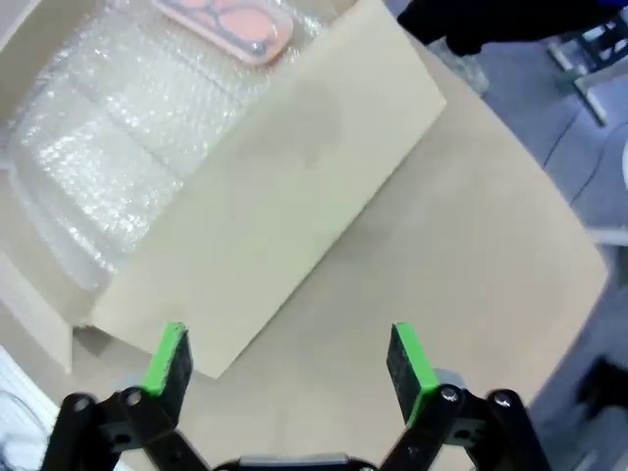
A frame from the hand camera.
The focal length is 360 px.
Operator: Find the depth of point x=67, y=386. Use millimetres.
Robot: Looks like 321 mm.
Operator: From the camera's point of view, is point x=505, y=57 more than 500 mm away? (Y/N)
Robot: Y
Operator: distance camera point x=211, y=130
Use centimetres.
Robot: 31.2 cm.
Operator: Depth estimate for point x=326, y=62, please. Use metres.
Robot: That's 0.236 m.
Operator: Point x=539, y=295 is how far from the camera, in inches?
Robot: That's 14.3 in.
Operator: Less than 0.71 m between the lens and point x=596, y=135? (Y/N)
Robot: N
